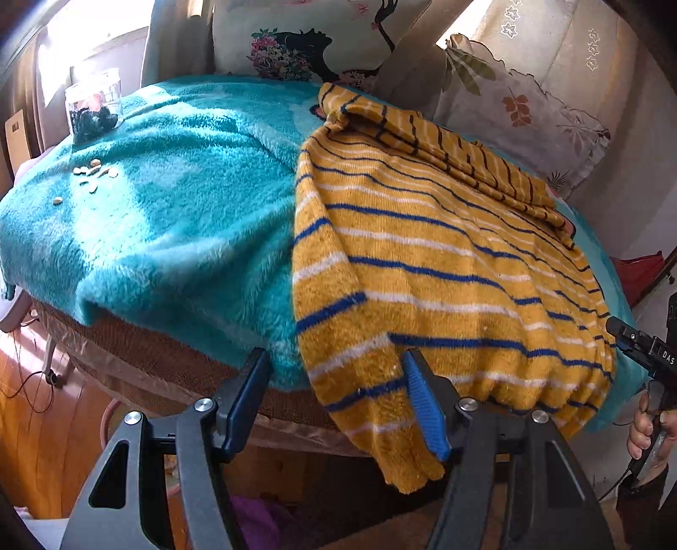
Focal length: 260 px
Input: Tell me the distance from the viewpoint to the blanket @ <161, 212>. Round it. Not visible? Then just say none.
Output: ~14 cm.
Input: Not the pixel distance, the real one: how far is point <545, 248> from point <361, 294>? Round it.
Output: ~26 cm.
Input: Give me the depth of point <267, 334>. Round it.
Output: ~12 cm.
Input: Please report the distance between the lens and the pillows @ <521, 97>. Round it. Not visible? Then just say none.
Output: ~32 cm.
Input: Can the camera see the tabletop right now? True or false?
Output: False.
